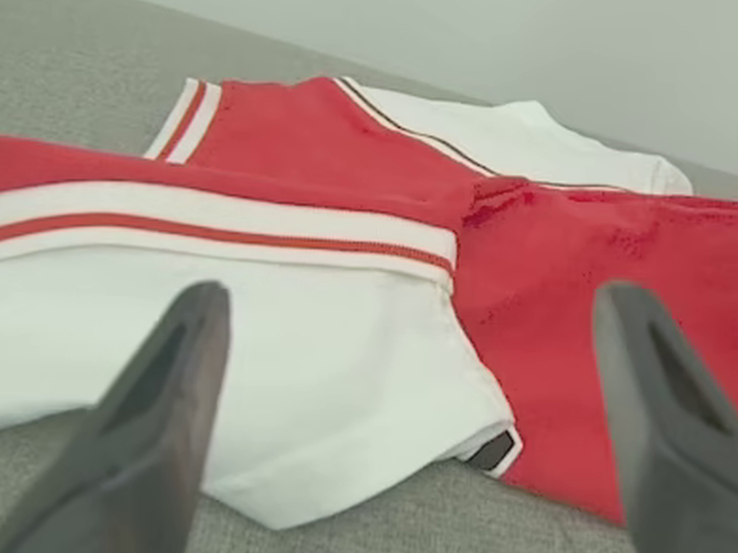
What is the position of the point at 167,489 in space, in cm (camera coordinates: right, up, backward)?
(-1.8, -1.9, -8.2)

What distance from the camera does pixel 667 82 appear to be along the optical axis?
601 mm

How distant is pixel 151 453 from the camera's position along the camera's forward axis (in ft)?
0.26

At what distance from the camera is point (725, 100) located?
0.61 metres

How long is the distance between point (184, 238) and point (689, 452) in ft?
0.57

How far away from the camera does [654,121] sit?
618mm

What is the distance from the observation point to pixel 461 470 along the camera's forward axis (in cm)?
24.3

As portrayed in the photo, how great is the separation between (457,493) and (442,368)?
0.106ft

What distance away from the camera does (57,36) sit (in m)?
0.40

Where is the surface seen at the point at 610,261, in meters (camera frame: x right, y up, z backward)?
(0.072, 0.005, -0.272)

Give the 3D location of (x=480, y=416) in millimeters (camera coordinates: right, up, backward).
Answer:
(28, -35, -233)

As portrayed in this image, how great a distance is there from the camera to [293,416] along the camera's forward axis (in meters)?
0.22

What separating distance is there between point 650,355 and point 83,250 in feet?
0.56

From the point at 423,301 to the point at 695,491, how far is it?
16.8 cm

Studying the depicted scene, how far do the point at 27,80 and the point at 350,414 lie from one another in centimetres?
21.7

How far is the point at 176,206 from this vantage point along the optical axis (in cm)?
23.5

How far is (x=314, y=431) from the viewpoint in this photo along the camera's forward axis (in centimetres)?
21.7

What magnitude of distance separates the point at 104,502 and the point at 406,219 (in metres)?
0.18
